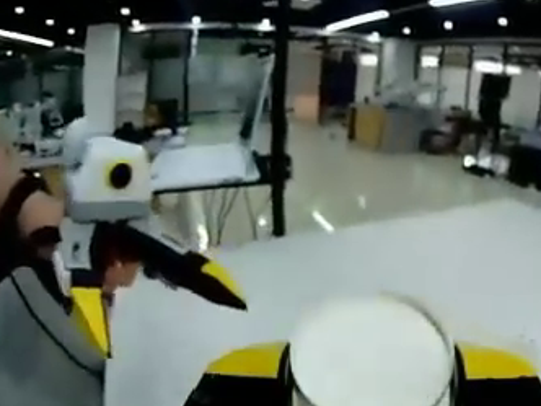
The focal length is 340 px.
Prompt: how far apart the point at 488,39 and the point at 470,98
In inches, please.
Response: 45.0

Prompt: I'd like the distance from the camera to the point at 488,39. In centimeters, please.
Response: 457.0

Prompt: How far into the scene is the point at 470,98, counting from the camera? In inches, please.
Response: 199.2

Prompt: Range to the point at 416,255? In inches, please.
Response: 26.8

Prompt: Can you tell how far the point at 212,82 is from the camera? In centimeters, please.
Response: 614.8

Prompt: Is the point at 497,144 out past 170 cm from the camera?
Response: Yes

